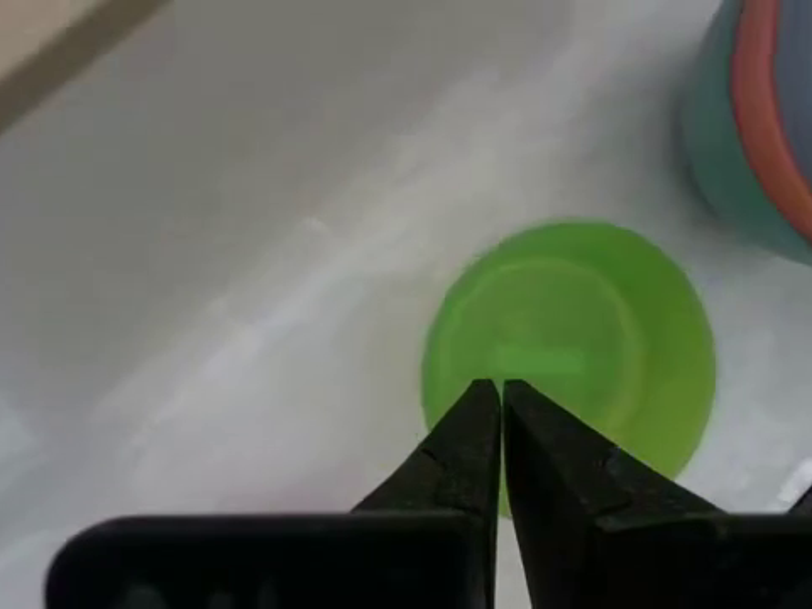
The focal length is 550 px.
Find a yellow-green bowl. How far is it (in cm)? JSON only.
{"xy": [567, 345], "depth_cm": 26.7}
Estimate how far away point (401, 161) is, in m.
0.255
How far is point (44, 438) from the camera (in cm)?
22.9
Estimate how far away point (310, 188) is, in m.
0.247
